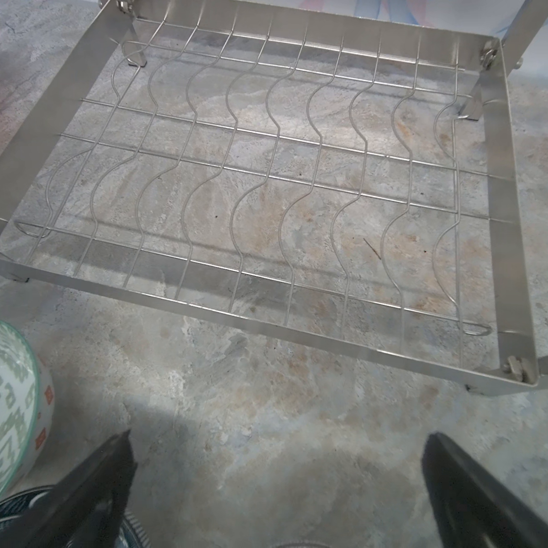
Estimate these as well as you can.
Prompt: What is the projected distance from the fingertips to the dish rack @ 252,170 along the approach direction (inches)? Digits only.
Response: 10.0

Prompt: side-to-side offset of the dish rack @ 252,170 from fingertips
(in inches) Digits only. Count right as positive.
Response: -0.9

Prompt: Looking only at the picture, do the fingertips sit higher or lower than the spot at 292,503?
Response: higher

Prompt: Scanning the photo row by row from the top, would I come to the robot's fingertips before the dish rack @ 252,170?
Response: no

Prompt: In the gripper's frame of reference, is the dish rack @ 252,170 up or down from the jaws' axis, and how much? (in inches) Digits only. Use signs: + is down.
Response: -1.5

